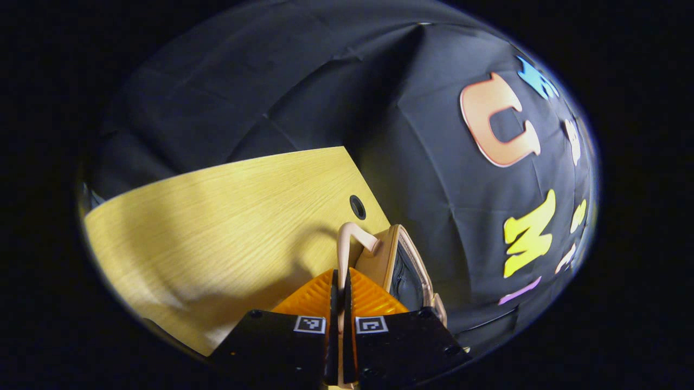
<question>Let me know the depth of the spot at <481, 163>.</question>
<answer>about 0.342 m</answer>
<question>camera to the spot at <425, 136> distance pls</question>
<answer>about 0.362 m</answer>
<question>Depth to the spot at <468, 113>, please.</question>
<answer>about 0.306 m</answer>
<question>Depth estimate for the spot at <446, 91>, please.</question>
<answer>about 0.300 m</answer>
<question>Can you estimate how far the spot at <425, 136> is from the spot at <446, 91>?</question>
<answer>about 0.161 m</answer>
